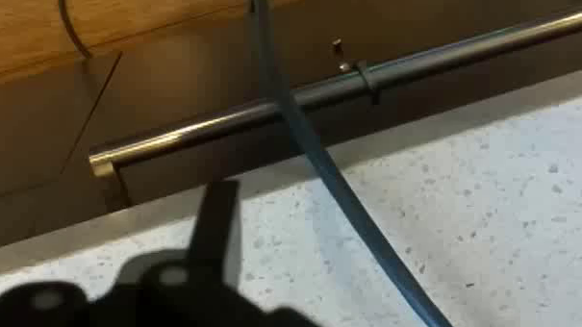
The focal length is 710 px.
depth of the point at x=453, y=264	324 mm
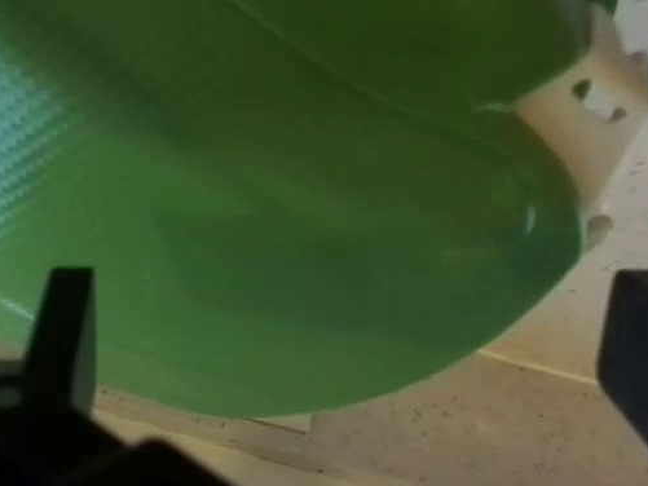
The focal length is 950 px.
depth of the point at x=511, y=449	582 mm
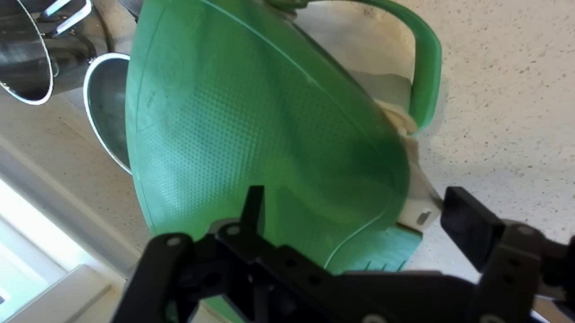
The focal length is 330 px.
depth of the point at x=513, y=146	342 mm
